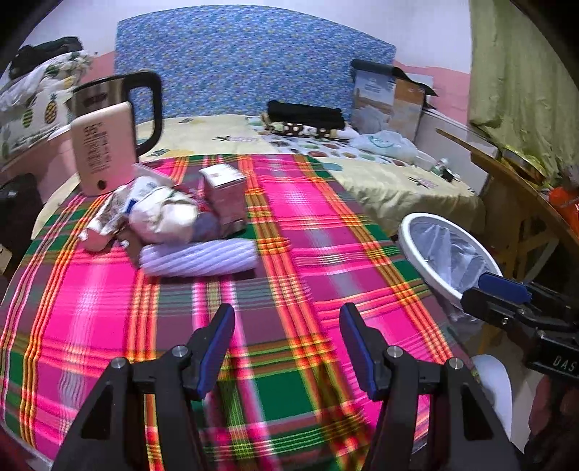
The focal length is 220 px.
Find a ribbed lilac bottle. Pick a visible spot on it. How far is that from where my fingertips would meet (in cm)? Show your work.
Where the fingertips would meet: at (286, 308), depth: about 13.1 cm
Ribbed lilac bottle: at (199, 259), depth: about 19.3 cm
Forward = object depth - fingertip depth = 19.3 - 13.1 = 6.2 cm
Right of the fingertips: about -7.9 cm
Down from the fingertips: about -2.6 cm
Distance = sqrt(forward^2 + right^2 + down^2) = sqrt(6.2^2 + (-7.9)^2 + (-2.6)^2) = 10.4 cm
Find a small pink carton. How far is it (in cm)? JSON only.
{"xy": [224, 196], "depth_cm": 22.0}
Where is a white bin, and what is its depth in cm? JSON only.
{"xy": [445, 250], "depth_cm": 39.6}
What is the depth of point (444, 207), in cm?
76.2
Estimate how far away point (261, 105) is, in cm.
120.8
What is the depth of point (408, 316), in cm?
20.1
